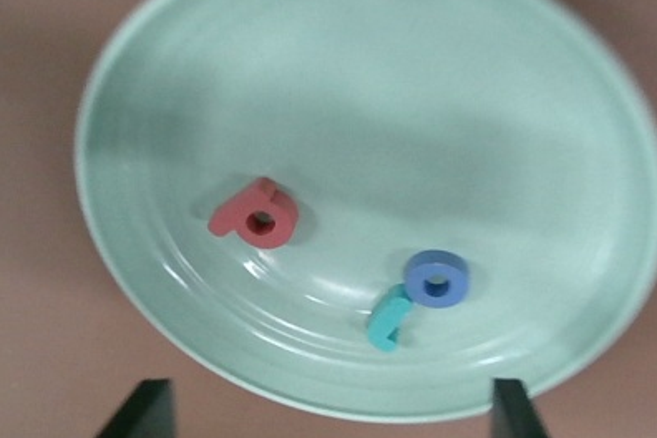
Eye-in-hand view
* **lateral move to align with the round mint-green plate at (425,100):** Right 2.8 centimetres
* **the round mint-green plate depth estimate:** 21.7 centimetres
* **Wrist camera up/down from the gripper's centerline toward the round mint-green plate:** Up
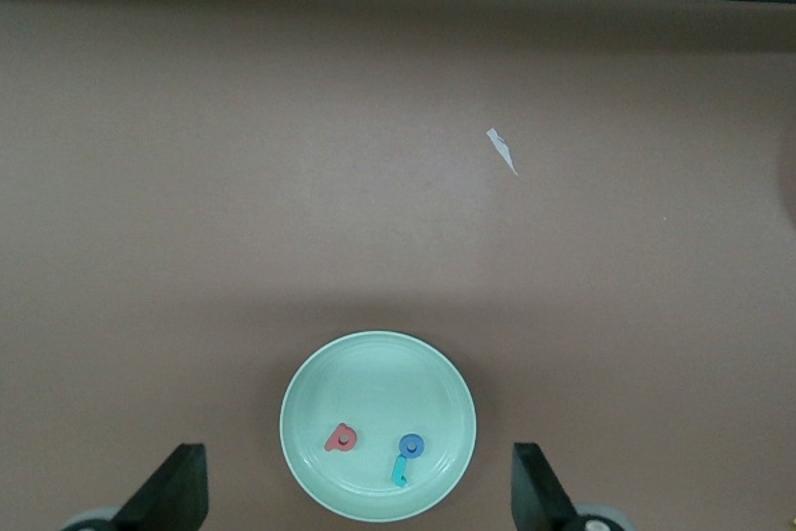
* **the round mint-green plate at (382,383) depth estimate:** 53.7 centimetres
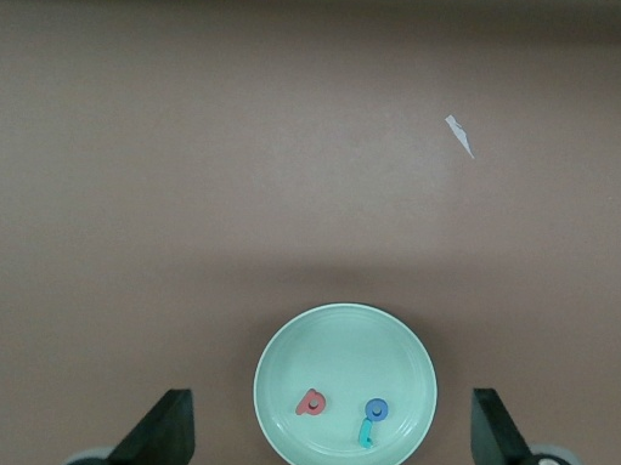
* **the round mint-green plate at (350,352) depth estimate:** 52.5 centimetres
